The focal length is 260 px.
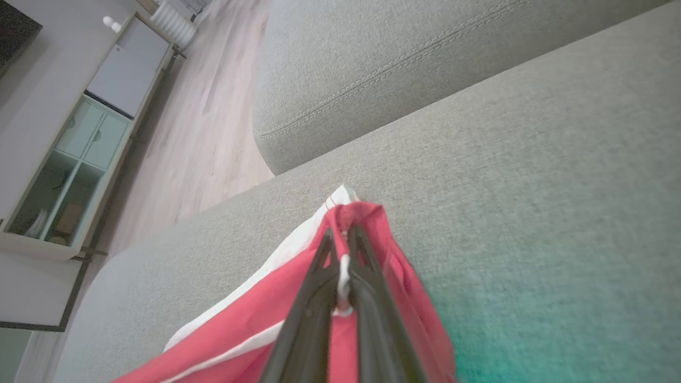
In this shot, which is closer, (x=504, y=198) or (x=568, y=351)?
(x=568, y=351)

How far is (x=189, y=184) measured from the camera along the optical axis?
127.8 centimetres

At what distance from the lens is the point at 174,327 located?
0.740ft

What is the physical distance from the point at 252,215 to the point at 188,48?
3193mm

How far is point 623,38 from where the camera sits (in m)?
0.13

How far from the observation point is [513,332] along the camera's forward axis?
0.10 meters

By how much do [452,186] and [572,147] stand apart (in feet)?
0.18

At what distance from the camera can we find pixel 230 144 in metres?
1.19

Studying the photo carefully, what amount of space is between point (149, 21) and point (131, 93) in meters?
0.80

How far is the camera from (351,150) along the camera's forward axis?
21.4 centimetres

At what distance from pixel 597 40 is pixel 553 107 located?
6.2 cm

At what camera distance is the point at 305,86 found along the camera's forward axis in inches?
12.88

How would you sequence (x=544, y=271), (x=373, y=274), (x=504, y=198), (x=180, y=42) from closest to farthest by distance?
(x=373, y=274) → (x=544, y=271) → (x=504, y=198) → (x=180, y=42)

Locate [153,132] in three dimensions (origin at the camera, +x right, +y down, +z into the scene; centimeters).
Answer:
(-151.1, -64.9, 207.2)

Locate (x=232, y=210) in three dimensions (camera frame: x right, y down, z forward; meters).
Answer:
(-0.117, -0.003, 0.281)

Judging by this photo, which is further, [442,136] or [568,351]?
[442,136]

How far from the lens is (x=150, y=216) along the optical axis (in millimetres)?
1420

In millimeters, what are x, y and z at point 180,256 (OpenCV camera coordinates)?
(-180, 48, 290)

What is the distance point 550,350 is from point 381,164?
0.426ft

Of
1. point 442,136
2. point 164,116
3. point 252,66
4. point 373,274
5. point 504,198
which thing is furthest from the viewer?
point 164,116

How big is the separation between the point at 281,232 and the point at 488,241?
0.14m

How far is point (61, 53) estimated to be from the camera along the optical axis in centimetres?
179.9

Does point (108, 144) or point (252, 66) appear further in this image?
point (108, 144)
